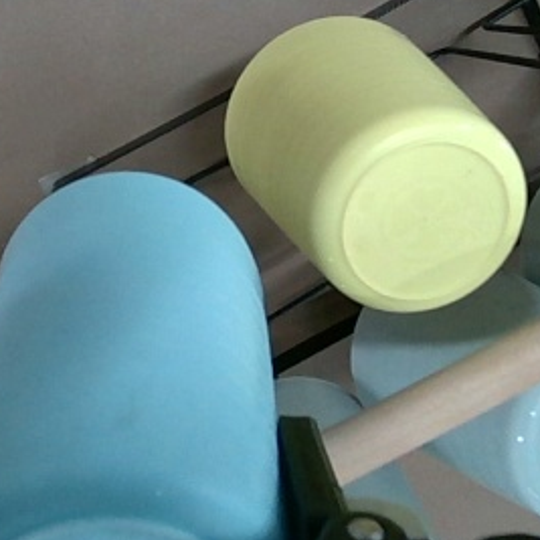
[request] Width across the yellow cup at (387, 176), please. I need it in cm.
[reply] I'd say 5.9cm.
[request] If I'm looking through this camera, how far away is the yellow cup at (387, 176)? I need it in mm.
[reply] Depth: 195mm.
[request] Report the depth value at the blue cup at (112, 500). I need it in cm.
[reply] About 10.9cm from the camera.
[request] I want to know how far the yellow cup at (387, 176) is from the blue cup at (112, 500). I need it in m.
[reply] 0.114m or so.
